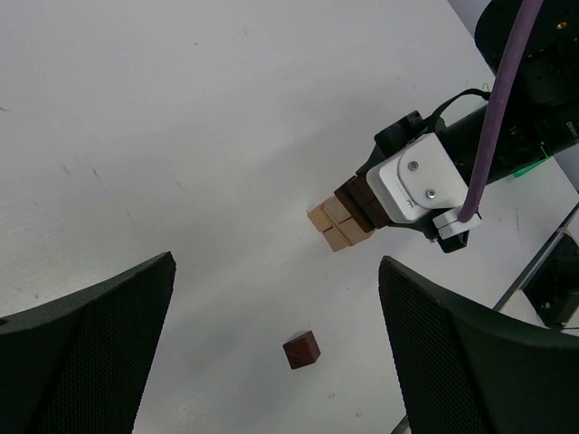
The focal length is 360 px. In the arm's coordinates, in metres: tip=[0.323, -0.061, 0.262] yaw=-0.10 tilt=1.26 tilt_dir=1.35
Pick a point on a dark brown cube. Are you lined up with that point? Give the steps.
Dark brown cube: at (302, 350)
Going straight down, the gripper lands at: (192, 313)
Offset right in the image ~ 0.124 m
Offset up in the image ~ -0.035 m
Image right, in the arm's axes = (cos(yaw), sin(yaw)) = (cos(-0.10), sin(-0.10)) = (0.995, -0.100)
Image up, in the arm's axes = (-sin(yaw), cos(yaw)) = (0.100, 0.995)
Move = offset right * image right + offset up * image up = 0.124 * (0.995, -0.100) + (-0.035) * (0.100, 0.995) = (0.120, -0.047) m
Goal = tip + move = (0.323, -0.061) + (0.120, -0.047) = (0.443, -0.108) m
Length of the move = sqrt(0.120**2 + (-0.047)**2) = 0.129 m
Lined up (within 0.02 m)? 0.129 >= 0.02, so no
